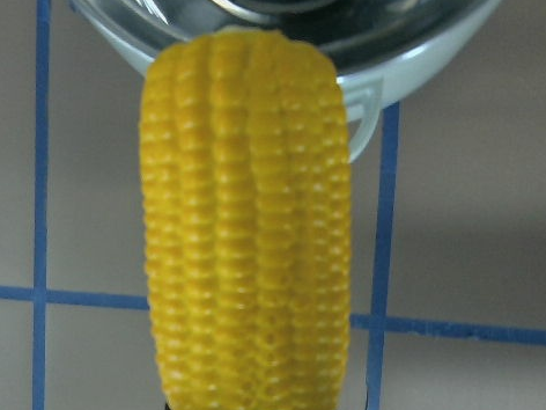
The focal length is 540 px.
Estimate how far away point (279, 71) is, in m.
0.112
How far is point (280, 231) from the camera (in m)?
0.111
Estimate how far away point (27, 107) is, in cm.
38.0
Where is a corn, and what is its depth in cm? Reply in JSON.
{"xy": [246, 187], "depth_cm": 11.0}
